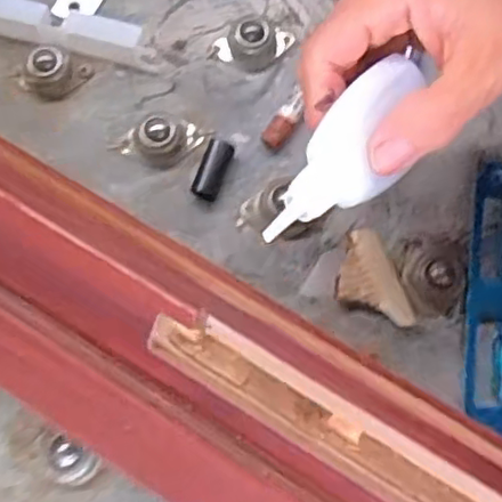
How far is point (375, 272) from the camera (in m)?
0.350
